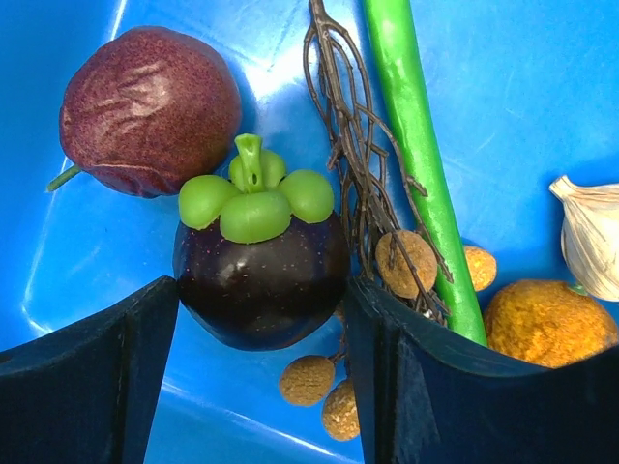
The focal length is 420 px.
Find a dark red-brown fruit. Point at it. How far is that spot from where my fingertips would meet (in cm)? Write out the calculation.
Where the fingertips would meet: pixel (259, 284), depth ~ 14.9 cm
Dark red-brown fruit: pixel (150, 110), depth ~ 12.7 cm
Ahead = object depth - fingertip depth = 12.7 - 14.9 = -2.2 cm
Right of the fingertips ~ -3.2 cm
Down from the fingertips ~ -5.5 cm
Distance = sqrt(ahead**2 + right**2 + down**2) = sqrt((-2.2)**2 + (-3.2)**2 + (-5.5)**2) = 6.7 cm
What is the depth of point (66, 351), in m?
0.079
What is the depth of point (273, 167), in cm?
13.6
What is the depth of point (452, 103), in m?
0.170
